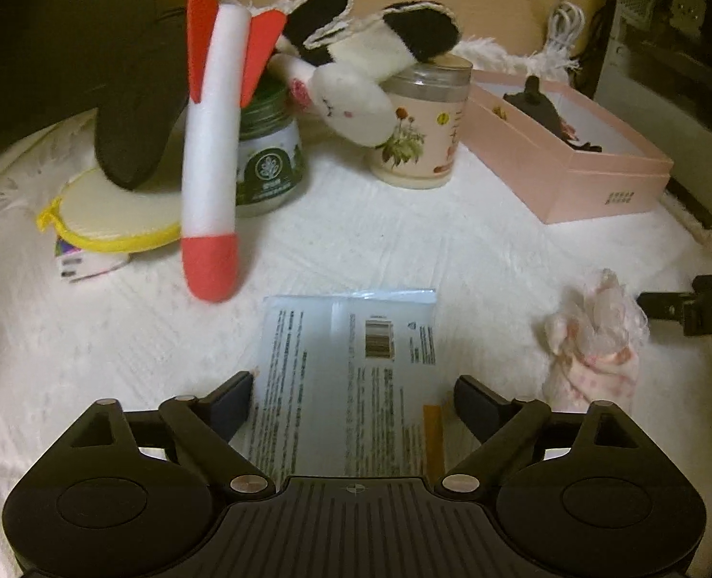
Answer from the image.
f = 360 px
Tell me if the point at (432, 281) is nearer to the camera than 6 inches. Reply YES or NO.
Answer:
NO
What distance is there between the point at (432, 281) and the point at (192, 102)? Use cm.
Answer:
about 16.7 centimetres
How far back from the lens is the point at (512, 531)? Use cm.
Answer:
about 4.5 centimetres
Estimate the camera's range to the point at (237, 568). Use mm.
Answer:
about 39 millimetres
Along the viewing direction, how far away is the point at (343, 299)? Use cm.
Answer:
about 19.7 centimetres
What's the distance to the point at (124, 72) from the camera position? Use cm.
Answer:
about 19.1 centimetres
